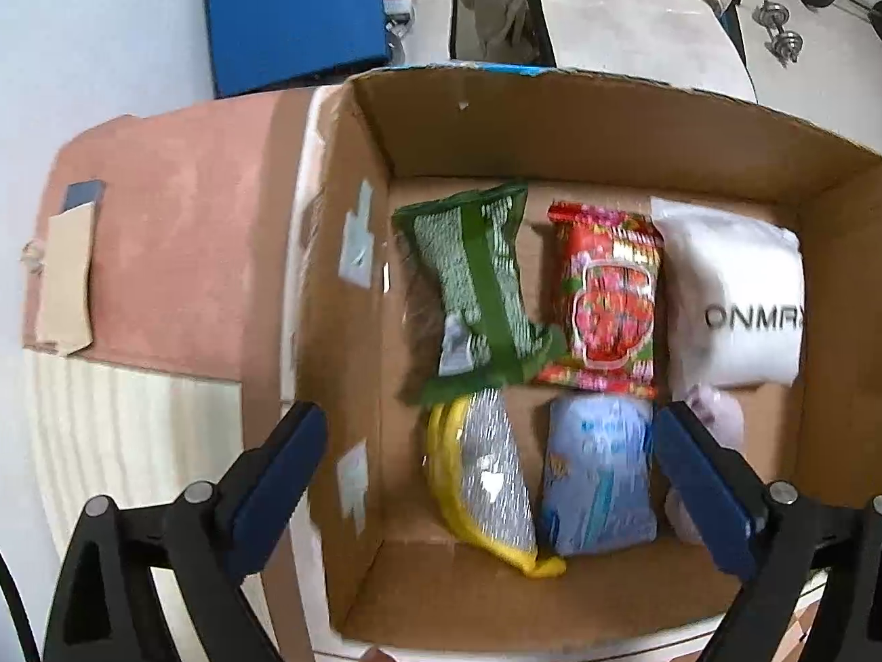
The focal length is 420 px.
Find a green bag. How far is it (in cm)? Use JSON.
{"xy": [481, 291], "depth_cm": 20.2}
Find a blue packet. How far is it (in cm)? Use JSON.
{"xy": [597, 485], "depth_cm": 20.2}
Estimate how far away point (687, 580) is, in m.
0.162
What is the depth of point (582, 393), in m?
0.237
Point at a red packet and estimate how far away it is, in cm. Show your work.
Location: (610, 299)
Edges: (596, 390), (609, 209)
Apparent size = √((609 - 596)² + (390 - 209)²) = 181 px
Actual size ≈ 10.5 cm
Depth = focal length · actual size / apparent size = 420 · 10.5 / 181 = 24.4 cm
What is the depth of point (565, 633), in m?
0.133
